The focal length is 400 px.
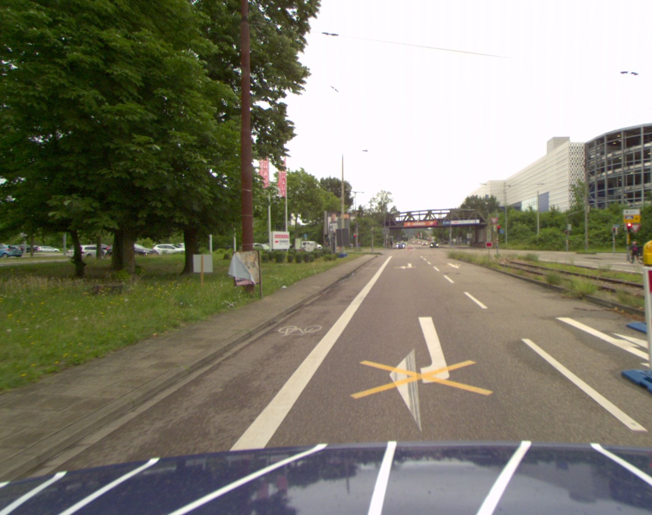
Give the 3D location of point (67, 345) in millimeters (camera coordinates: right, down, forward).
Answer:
(-3485, 1202, 6262)

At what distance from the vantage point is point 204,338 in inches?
288

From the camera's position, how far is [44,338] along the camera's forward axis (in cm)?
685

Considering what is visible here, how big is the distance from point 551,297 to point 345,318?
6.40 m

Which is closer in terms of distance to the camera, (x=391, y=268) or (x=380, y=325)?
(x=380, y=325)

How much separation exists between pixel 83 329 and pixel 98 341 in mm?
707

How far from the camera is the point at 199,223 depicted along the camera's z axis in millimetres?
15898

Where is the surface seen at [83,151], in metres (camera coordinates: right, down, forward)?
(-7.85, -3.55, 14.71)

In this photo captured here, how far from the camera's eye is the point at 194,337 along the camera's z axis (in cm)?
740

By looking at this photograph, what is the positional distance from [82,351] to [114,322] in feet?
5.35

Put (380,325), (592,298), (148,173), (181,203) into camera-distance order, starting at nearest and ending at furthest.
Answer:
(380,325) < (592,298) < (148,173) < (181,203)

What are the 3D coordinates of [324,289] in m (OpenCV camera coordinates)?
(0.07, 1.13, 14.32)

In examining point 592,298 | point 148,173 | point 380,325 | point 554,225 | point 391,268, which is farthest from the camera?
point 554,225

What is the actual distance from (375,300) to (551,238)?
5813cm

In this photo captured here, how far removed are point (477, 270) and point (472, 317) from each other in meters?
13.0

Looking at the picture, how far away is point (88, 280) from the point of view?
1963 cm

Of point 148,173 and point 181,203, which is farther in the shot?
point 181,203

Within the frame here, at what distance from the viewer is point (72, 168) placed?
43.7ft

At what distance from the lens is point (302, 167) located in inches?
2606

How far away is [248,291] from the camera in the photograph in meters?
10.6

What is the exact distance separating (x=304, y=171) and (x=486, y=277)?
5192 cm

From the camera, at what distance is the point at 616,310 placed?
26.3 feet
